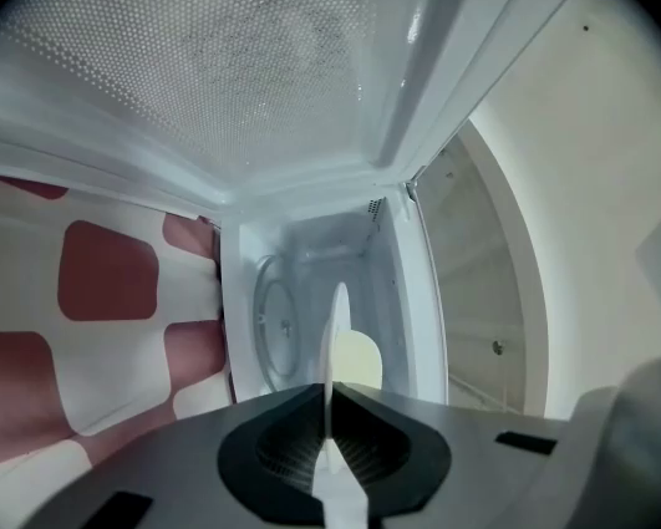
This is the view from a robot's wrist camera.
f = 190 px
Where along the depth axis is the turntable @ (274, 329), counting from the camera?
0.264 m
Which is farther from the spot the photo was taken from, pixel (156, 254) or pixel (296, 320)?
pixel (296, 320)
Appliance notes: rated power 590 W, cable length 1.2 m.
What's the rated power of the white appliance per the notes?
The notes give its rated power as 590 W.
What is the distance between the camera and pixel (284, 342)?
0.290 m
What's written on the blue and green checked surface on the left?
The checked surface on the left is red and white, not blue and green, and I see no writing on it.
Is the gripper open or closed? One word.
Closed
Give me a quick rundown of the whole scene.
The wrist camera is looking into an open, white microwave-like appliance with a round plate inside and a perforated door panel. A red and white checked surface is on the left and pale surfaces are on the right. The gripper is at the bottom of the view, with a pale yellow rounded shape by its fingers.
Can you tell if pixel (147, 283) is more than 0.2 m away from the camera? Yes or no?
no
